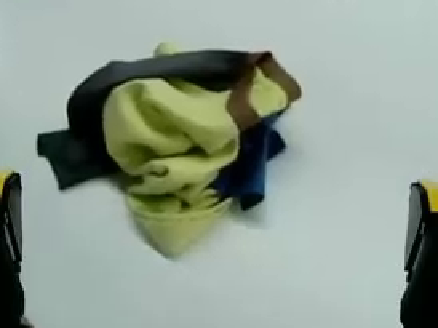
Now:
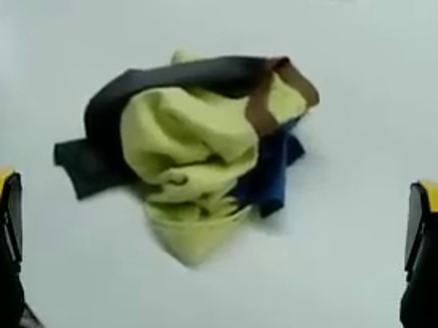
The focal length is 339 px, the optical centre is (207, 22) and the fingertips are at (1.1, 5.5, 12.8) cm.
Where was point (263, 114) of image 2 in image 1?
[244, 108]
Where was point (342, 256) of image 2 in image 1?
[324, 251]
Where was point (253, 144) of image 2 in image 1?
[234, 137]
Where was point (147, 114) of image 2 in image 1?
[130, 105]
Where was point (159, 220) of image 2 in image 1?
[140, 211]
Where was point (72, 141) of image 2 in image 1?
[55, 132]
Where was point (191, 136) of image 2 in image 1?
[172, 128]
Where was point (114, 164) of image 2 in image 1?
[96, 154]
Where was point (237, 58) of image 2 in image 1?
[219, 51]
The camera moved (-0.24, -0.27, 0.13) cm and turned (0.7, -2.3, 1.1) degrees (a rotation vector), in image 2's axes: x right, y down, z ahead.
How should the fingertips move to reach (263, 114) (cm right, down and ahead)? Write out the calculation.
Same point in image 1: (244, 108)
Lens distortion: small
Without the rotation = (244, 108) rotated by (-0.7, 2.3, -1.1) degrees = (260, 112)
Shift in x = 260 - 263 = -3 px, too small to triangulate
Depth by eye: about 24.3 cm
Right of the camera: about 4.1 cm
Down from the camera: about 6.8 cm
From the fingertips = (right, down, depth) - fingertips = (4.1, 6.8, 24.3) - (1.1, 5.5, 12.8) = (3.0, 1.3, 11.5) cm
Between the fingers? no
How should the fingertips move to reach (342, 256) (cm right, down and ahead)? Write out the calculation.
Same point in image 1: (324, 251)
Lens distortion: too large to triangulate
Depth by eye: about 18.2 cm
Right of the camera: about 9.5 cm
Down from the camera: about 16.4 cm
From the fingertips = (right, down, depth) - fingertips = (9.5, 16.4, 18.2) - (1.1, 5.5, 12.8) = (8.4, 10.9, 5.4) cm
Between the fingers? no
